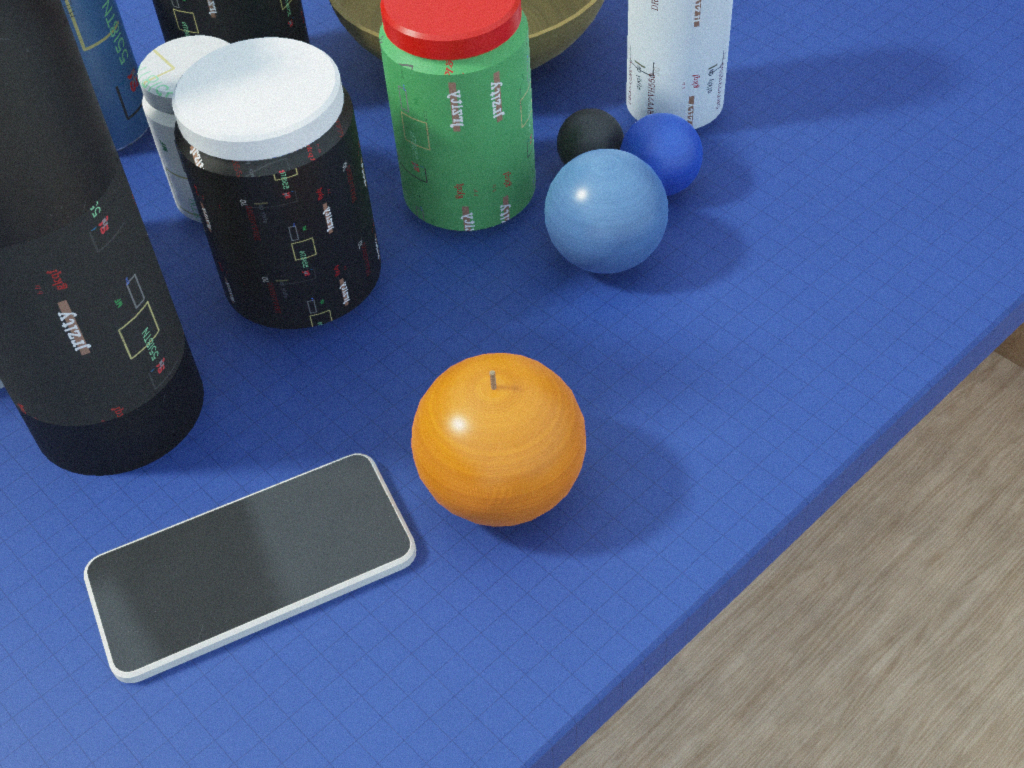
Prompt: farther from camera: the jar at (278, 181) or point (128, 59)? Use a full sentence.
Response: Of the two, the jar at (278, 181) and point (128, 59), the farther is point (128, 59).

Prompt: Is the distance from the camera to point (183, 206) greater than the distance to point (247, 159)?
Response: Yep

Prompt: What is the depth value of the ball at (606, 211)? Use a full sentence.
Response: The camera sees the ball at (606, 211) at a depth of 65 centimeters.

Prompt: Which one is closer up, point (723, 688) or point (154, 485)? Use a full sentence.
Response: Comparing point (723, 688) with point (154, 485), the nearer to the camera is point (154, 485).

